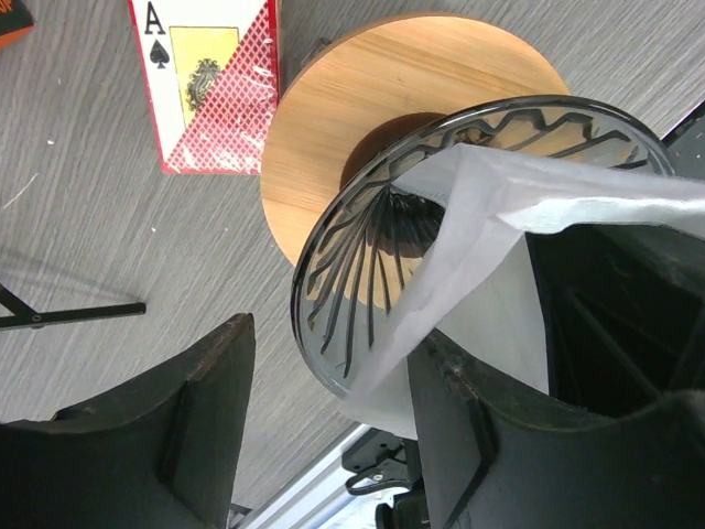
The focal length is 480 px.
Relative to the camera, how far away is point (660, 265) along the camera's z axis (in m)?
0.095

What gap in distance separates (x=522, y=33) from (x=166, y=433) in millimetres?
247

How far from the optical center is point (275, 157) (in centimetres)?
17.1

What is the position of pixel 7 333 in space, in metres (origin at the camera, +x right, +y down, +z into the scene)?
(-0.258, 0.051, 0.342)

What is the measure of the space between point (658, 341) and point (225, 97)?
0.206m

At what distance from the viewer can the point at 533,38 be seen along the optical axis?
241 millimetres

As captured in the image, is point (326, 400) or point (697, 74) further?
point (326, 400)

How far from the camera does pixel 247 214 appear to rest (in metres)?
0.292

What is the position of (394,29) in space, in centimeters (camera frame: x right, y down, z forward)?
(1.3, -7.4, 15.0)

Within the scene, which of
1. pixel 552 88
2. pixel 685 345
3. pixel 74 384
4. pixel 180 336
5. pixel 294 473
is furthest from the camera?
pixel 294 473

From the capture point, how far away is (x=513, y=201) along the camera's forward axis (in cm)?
9.1

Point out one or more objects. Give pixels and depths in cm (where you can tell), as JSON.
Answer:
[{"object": "white coffee filter", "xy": [530, 209], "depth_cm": 9.2}, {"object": "clear ribbed cone", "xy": [372, 248]}, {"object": "round wooden collar", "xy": [356, 98], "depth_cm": 16.1}, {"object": "playing card", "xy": [207, 83], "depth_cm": 22.6}]

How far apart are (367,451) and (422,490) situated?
112 millimetres

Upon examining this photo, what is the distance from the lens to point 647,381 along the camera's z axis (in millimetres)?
99

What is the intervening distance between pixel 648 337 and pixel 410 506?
0.818 ft

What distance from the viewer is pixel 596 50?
0.245 m

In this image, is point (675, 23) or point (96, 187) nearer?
point (675, 23)

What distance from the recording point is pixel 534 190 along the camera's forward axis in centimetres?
9.4
